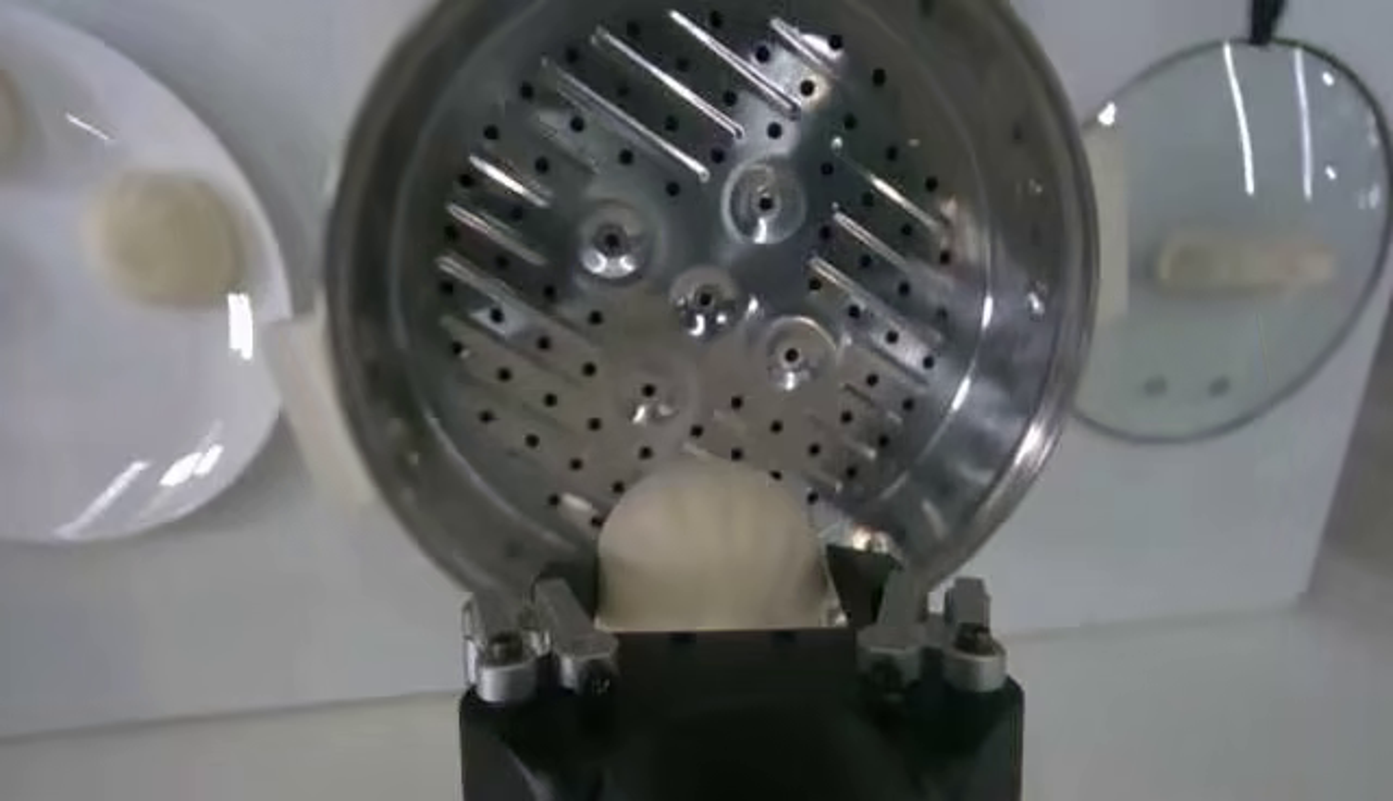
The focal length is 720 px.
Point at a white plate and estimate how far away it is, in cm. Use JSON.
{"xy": [138, 390], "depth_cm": 45.0}
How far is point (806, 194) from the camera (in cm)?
32.8
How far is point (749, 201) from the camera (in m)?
0.33
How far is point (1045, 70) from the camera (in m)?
0.26
